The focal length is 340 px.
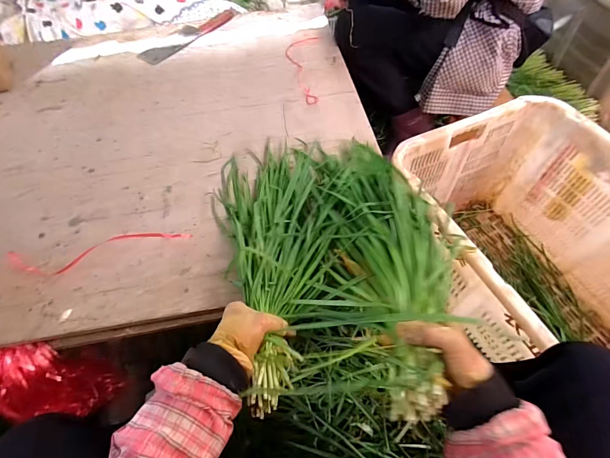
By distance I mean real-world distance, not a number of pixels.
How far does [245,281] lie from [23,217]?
45.7cm

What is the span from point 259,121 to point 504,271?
0.735 metres

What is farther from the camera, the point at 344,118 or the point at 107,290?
the point at 344,118

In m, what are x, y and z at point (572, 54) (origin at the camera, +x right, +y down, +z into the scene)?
(0.985, -0.641, 1.233)

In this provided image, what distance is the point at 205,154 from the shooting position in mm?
677

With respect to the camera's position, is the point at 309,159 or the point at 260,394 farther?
the point at 309,159

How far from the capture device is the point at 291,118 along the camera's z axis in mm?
716

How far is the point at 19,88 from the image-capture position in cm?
82.8

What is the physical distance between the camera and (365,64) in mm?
955

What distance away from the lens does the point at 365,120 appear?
707mm

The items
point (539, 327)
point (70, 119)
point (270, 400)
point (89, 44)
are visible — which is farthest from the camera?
point (89, 44)

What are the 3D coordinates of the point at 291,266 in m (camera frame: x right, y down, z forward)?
(-0.020, 0.054, 0.480)

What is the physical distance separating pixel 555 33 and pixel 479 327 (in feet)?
4.244

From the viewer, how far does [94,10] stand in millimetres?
1296

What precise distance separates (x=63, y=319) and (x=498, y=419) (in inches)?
22.04

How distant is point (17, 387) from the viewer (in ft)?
1.547

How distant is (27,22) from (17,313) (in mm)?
1389

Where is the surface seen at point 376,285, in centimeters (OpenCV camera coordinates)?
(8.6, 6.8, 40.6)

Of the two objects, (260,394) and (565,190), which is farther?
(565,190)

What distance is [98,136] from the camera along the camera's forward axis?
0.718 metres

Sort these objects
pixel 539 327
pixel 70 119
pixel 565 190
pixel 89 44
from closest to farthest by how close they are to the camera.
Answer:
1. pixel 539 327
2. pixel 70 119
3. pixel 565 190
4. pixel 89 44

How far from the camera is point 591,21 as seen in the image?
1.129 m

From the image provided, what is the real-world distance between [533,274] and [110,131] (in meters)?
1.100
